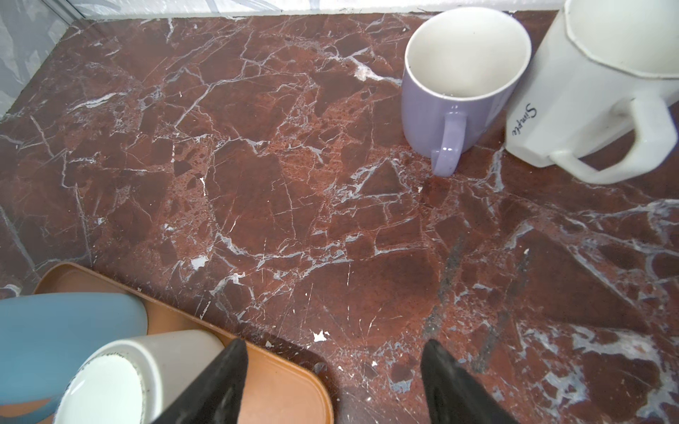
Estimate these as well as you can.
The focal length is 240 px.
- If a divider were set up midway between the lilac mug near 468,50 and the white mug near 597,87, which compartment would the white mug near 597,87 end up in, from the camera's view: left or right?
- Right.
- Which wording, farther from or closer to, turns 'the white mug near 597,87 is ___ the lens than the lilac mug near 468,50' into an incorrect statement?
- Farther from.
- In a mirrored, selfie-style preview of this shot, which way from the lilac mug near 468,50 is the white mug near 597,87: left or right?
- Left.
- Suppose one were moved onto the camera's line of sight to the other, both keeping their distances. Which of the lilac mug near 468,50 or the white mug near 597,87 would do the blocking?
- The white mug.
